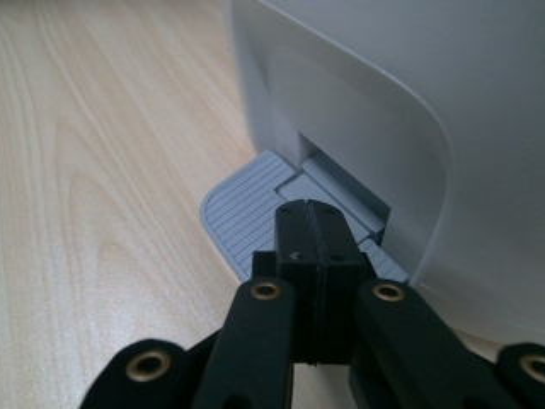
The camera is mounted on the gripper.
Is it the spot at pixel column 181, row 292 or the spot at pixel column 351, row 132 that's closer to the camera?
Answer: spot at pixel column 351, row 132
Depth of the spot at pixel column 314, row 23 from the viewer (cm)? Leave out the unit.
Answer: 7.0
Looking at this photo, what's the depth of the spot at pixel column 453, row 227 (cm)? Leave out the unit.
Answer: 7.7
